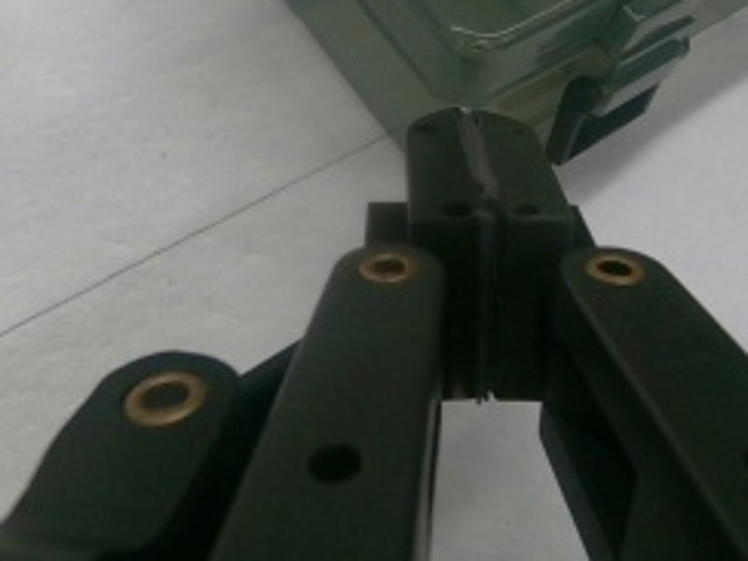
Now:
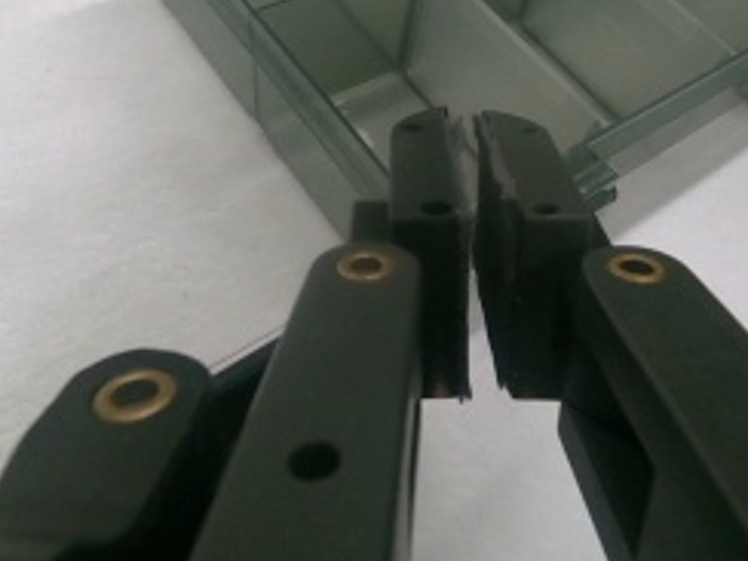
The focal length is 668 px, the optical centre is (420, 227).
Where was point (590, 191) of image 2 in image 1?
[662, 38]
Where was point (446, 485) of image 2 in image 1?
hidden
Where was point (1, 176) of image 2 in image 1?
out of view
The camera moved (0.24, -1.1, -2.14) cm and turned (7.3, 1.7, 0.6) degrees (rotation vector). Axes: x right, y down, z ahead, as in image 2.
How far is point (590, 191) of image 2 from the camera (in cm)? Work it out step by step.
In image 1: (662, 38)
Lens distortion: small
Without the rotation = (662, 38) rotated by (-7.3, -1.7, -0.6) degrees = (632, 126)
Shift in y = 126 - 191 = -65 px
Pixels from centre = 126 - 227 = -101 px
Depth = (focal length * move down - pixels from centre * move ahead) / shift = (668 * (-1.1) - (-101) * (-2.14)) / (-65) = (-734.8 - 216.14) / (-65) = -950.94 / (-65) = 14.6 cm
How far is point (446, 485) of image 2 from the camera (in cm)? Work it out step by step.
In image 1: hidden, so can't triangulate
Depth by eye: about 13.7 cm
